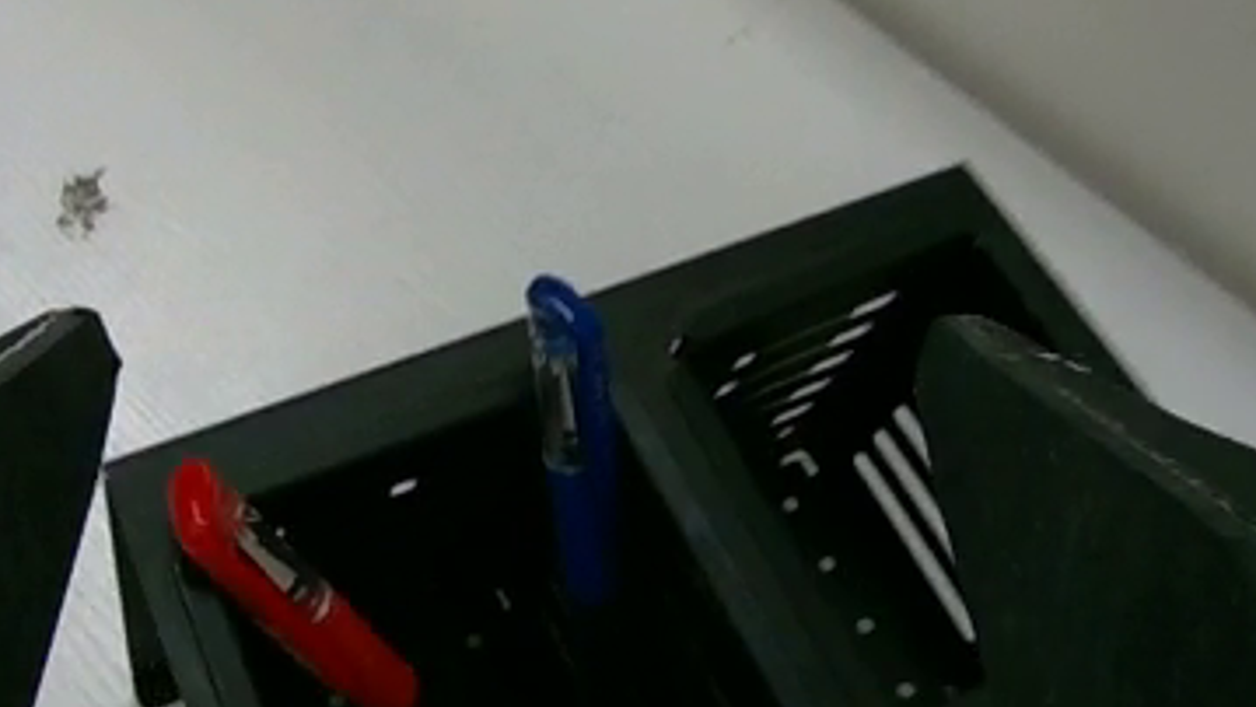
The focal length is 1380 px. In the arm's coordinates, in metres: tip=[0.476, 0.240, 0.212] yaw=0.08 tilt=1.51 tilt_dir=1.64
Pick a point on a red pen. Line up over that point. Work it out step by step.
Red pen: pixel (316, 642)
Going straight down, the gripper lands at: (388, 665)
Error right in the image: about -0.013 m
Error up in the image: about -0.002 m
Image right, in the arm's axes = (cos(yaw), sin(yaw)) = (cos(0.08), sin(0.08)) = (0.997, 0.080)
Image up, in the arm's axes = (-sin(yaw), cos(yaw)) = (-0.080, 0.997)
Move = error right * image right + error up * image up = -0.013 * (0.997, 0.080) + (-0.002) * (-0.080, 0.997) = (-0.013, -0.003) m
New position = tip + move = (0.476, 0.240) + (-0.013, -0.003) = (0.463, 0.237) m
Length of the move = sqrt((-0.013)^2 + (-0.003)^2) = 0.013 m
Lined up before the move (within 0.02 m)? 0.013 < 0.02, so yes
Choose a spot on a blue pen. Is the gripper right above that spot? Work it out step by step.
Blue pen: pixel (572, 439)
Going straight down, the gripper lands at: (388, 665)
Error right in the image: about 0.027 m
Error up in the image: about 0.032 m
Image right, in the arm's axes = (cos(yaw), sin(yaw)) = (cos(0.08), sin(0.08)) = (0.997, 0.080)
Image up, in the arm's axes = (-sin(yaw), cos(yaw)) = (-0.080, 0.997)
Move = error right * image right + error up * image up = 0.027 * (0.997, 0.080) + 0.032 * (-0.080, 0.997) = (0.024, 0.034) m
New position = tip + move = (0.476, 0.240) + (0.024, 0.034) = (0.500, 0.274) m
Length of the move = sqrt(0.024^2 + 0.034^2) = 0.042 m
Lined up (within 0.02 m)? 0.042 >= 0.02, so no
